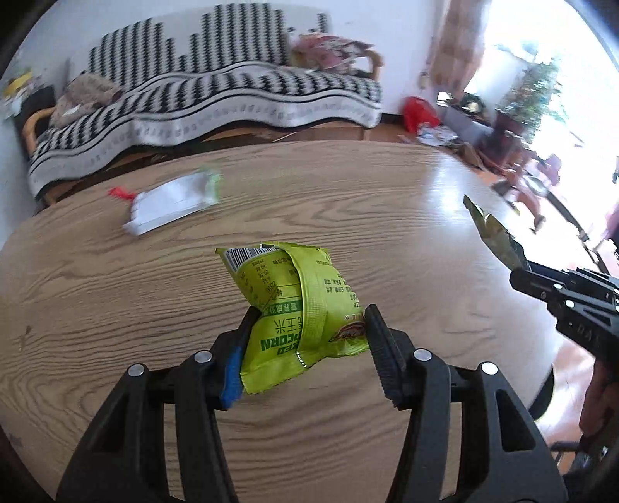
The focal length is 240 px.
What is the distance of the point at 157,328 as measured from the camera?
17.3 cm

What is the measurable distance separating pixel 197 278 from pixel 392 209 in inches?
10.31

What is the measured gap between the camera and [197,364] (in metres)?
0.07

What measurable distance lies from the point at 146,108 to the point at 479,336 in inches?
40.87

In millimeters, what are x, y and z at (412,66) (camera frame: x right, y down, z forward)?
(908, -1633, 1487)

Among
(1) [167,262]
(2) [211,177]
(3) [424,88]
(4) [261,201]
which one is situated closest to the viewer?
(1) [167,262]

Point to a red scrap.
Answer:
(120,192)

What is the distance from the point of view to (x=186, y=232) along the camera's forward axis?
24.9 centimetres

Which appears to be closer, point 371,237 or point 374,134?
point 371,237

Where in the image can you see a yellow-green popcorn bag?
(294, 306)

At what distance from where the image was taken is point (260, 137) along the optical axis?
0.85 metres

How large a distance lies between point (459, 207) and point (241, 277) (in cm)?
38.6

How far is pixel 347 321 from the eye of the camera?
0.10 m

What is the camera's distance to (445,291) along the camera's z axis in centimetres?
23.4

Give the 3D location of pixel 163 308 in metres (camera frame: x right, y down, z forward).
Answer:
(-0.136, 0.054, 0.187)

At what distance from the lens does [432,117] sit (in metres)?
1.74

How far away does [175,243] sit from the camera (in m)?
0.24

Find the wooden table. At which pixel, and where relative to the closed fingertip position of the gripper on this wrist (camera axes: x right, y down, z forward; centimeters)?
(116, 310), offset (-19.4, 2.4, 4.4)

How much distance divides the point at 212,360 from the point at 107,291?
0.22m

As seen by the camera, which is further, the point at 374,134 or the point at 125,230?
the point at 374,134
